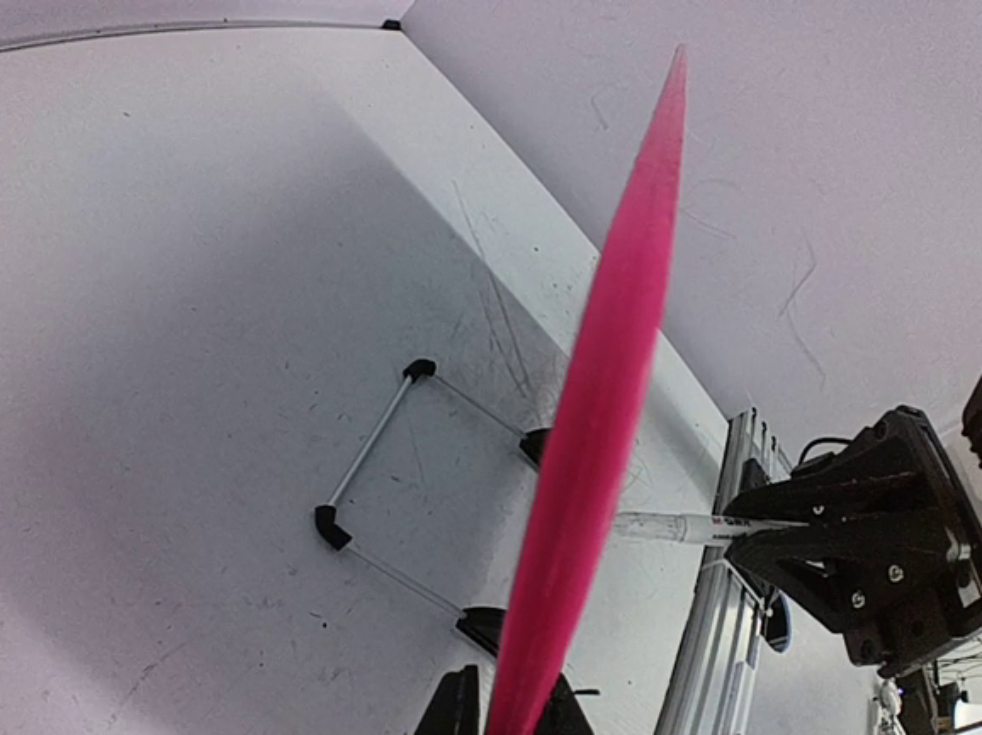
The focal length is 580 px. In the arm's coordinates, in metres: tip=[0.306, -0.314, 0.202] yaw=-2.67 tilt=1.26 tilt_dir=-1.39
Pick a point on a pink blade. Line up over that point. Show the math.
Pink blade: pixel (588, 445)
Where the gripper would land: (222, 729)
Error right in the image ≈ -0.042 m, after correcting for the viewing angle (in raw pixels, the point is right of the landing spot)
Error up in the image ≈ 0.003 m
Image right, in the arm's axes = (cos(yaw), sin(yaw)) = (cos(-2.67), sin(-2.67)) = (-0.891, -0.454)
Image up, in the arm's axes = (-sin(yaw), cos(yaw)) = (0.454, -0.891)
Move = error right · image right + error up · image up = -0.042 · (-0.891, -0.454) + 0.003 · (0.454, -0.891) = (0.039, 0.016) m
New position = tip + move = (0.306, -0.314) + (0.039, 0.016) = (0.345, -0.298) m
Length of the move = √(0.039² + 0.016²) = 0.042 m
Lined up before moving (within 0.02 m)? 0.042 ≥ 0.02, so no
